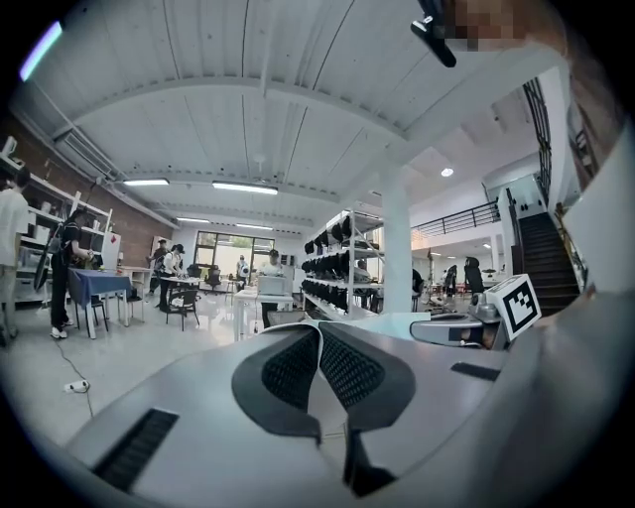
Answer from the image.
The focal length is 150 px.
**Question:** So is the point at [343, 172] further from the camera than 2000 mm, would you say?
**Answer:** yep

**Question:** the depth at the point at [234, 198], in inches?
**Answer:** 142.1 in from the camera.

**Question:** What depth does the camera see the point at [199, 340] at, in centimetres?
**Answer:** I'd estimate 170.5 cm.

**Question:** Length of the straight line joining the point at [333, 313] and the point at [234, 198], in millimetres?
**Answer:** That's roughly 3700 mm.

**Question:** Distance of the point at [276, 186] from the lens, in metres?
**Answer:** 2.922 m, roughly.

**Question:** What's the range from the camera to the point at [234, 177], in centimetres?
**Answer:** Looks like 267.0 cm.

